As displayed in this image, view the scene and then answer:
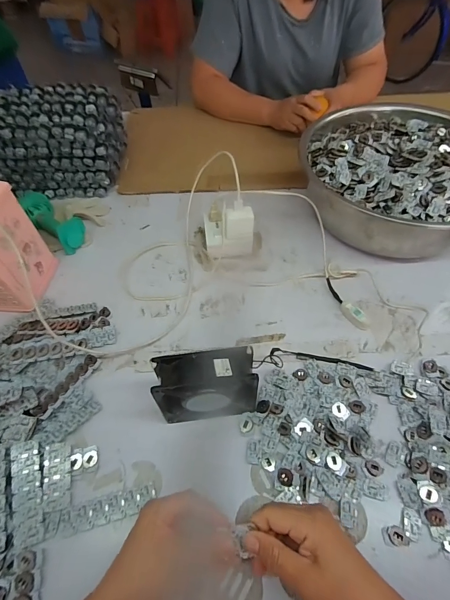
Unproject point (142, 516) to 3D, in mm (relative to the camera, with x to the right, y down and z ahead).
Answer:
(-83, 217, 327)

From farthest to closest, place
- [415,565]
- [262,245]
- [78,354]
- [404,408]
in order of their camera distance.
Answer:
1. [262,245]
2. [78,354]
3. [404,408]
4. [415,565]

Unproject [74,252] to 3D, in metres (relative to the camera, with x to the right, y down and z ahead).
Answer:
(-0.297, -0.094, 0.643)

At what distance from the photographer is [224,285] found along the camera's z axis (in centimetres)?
58.9

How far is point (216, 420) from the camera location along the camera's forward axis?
0.44m

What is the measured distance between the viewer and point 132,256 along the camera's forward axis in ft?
2.08

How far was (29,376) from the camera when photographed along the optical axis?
0.48 meters

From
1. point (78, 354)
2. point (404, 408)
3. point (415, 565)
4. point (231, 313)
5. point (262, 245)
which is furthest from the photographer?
point (262, 245)

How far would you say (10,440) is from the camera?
0.41 m

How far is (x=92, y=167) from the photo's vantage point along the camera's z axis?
700mm

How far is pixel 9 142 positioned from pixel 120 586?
754mm

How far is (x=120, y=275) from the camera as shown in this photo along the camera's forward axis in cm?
60.7

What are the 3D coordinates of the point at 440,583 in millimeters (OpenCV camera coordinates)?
(226, 297, 342)

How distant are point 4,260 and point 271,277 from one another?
0.43m

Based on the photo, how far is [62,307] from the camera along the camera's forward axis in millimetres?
559

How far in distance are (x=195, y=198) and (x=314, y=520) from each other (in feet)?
2.00

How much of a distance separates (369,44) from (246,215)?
2.472 feet

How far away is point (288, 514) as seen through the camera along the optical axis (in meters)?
0.30

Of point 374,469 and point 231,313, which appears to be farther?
point 231,313

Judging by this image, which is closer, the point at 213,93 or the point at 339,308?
the point at 339,308

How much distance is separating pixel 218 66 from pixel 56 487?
3.505 ft

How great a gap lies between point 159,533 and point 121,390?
0.683 ft
